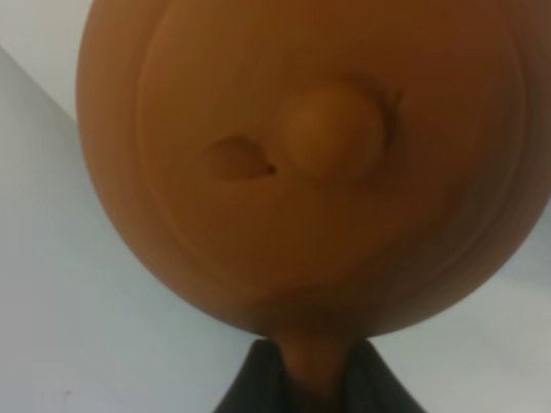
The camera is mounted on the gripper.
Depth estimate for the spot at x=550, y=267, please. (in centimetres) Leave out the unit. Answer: 20
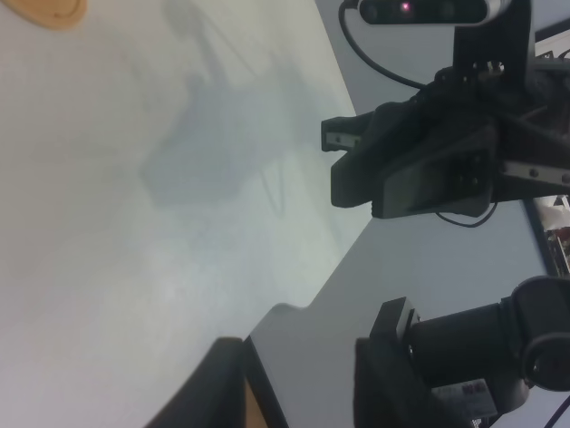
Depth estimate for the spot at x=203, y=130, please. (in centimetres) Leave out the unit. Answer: 38
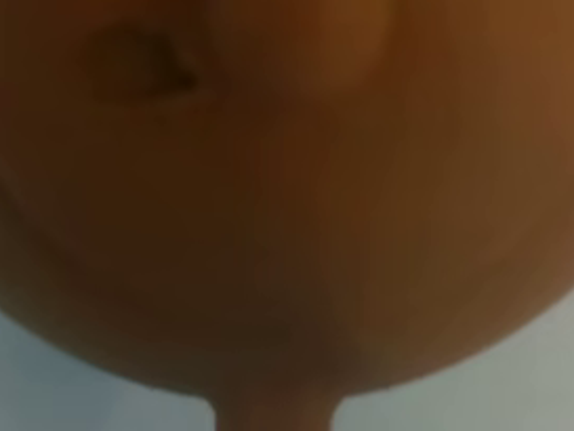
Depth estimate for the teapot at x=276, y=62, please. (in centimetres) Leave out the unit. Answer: 10
